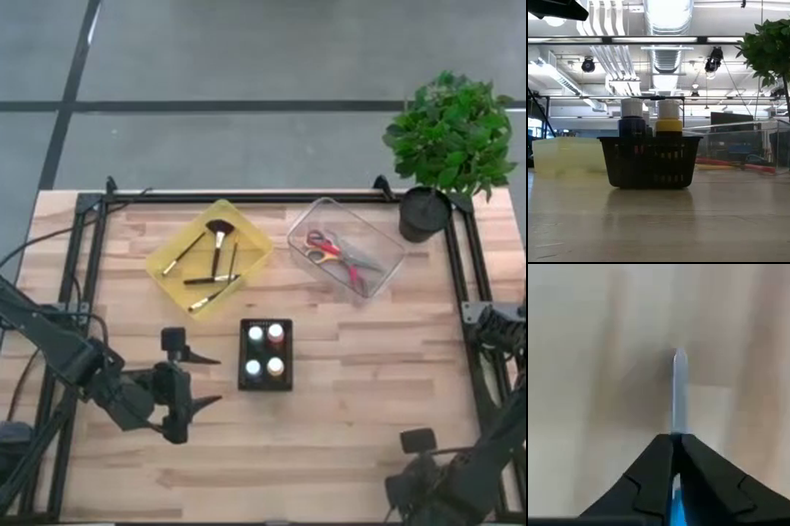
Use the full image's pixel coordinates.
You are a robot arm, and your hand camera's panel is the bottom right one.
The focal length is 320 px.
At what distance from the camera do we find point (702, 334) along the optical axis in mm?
109

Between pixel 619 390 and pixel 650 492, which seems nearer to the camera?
pixel 650 492

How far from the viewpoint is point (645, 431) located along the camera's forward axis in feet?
0.39

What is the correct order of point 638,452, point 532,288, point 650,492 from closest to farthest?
point 650,492
point 532,288
point 638,452

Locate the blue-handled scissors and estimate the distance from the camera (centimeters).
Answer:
(677,381), 11.3 centimeters

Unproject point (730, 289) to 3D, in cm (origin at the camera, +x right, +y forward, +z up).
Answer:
(2.3, 10.5, 3.4)

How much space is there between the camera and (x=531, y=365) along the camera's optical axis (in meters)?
0.11

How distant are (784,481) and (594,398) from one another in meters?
0.08

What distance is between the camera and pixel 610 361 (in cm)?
10.8

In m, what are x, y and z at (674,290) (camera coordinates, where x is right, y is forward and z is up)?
(0.005, 0.103, 0.033)

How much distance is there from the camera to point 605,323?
0.342 feet

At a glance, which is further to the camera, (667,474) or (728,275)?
(728,275)

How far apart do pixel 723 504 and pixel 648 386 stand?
0.180 feet

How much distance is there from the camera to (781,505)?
0.06 meters

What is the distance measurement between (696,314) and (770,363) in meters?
0.03

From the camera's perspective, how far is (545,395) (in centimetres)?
10.9

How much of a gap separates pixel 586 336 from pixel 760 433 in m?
0.07

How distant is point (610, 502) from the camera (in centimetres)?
6.3
